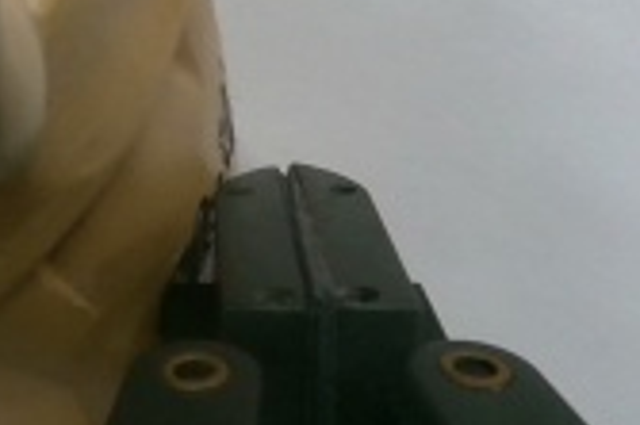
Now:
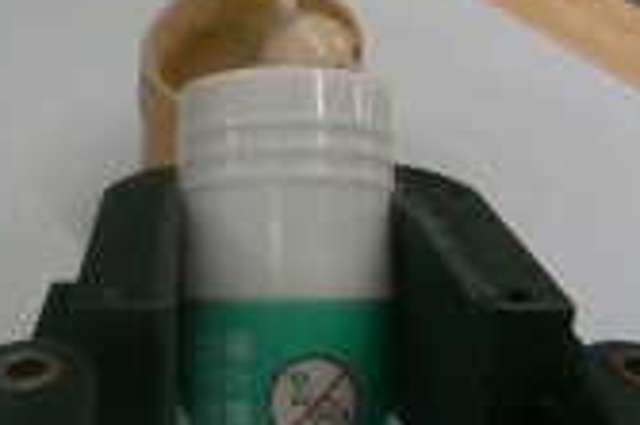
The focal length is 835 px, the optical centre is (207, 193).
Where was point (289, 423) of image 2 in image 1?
moved
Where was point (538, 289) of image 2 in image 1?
on the gripper
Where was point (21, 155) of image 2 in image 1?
out of view
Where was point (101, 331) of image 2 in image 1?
on the gripper
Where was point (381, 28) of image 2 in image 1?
out of view
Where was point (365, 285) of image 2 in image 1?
moved
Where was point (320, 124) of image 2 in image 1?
moved
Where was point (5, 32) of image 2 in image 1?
out of view
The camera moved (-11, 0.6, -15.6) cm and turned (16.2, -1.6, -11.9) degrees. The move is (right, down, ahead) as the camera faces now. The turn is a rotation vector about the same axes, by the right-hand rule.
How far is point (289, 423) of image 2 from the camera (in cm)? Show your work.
Same point in image 1: it moved, so can't triangulate
Depth ≈ 8.8 cm
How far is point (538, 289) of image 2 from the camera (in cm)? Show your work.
Same point in image 1: it moves with the camera, so can't triangulate
Depth ≈ 7.7 cm
